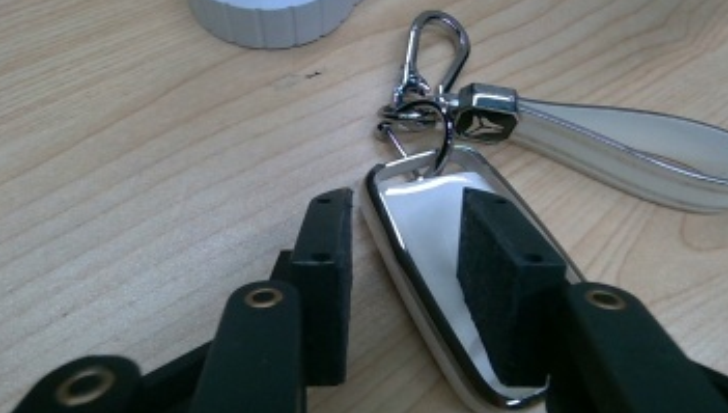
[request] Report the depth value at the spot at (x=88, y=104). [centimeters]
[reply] 13.4 cm
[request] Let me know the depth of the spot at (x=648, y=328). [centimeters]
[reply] 6.1 cm
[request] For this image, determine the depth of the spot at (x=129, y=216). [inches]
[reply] 4.8 in
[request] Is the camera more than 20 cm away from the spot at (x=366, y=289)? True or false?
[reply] false
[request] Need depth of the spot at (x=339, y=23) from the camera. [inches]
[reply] 6.0 in
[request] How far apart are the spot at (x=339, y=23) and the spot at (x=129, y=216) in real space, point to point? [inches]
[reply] 3.6 in
